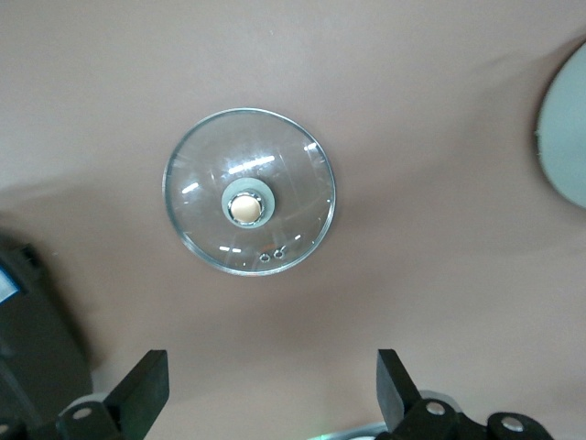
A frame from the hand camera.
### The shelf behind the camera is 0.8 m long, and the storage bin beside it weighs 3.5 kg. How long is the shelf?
0.8 m

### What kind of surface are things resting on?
They are on a plain, smooth, pinkish-beige surface.

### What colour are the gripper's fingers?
The gripper's fingers are black.

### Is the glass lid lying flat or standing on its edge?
The glass lid is lying flat.

### I'm trying to figure out if the spot at column 249, row 203 or point column 557, row 328 is closer to the camera. Which?
spot at column 249, row 203

